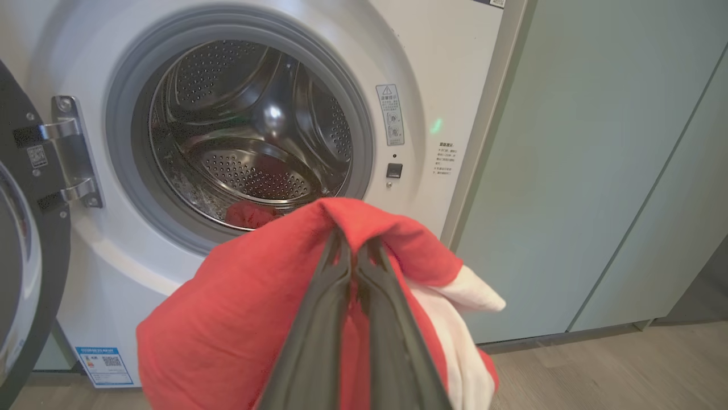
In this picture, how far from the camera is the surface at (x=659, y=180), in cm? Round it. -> 52 cm
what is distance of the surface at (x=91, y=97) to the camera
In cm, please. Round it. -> 30 cm
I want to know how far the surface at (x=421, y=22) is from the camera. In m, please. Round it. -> 0.31 m
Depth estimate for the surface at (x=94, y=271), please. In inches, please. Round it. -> 15 in
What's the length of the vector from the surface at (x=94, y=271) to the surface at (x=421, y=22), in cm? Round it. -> 55 cm
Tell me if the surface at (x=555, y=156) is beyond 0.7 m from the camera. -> No
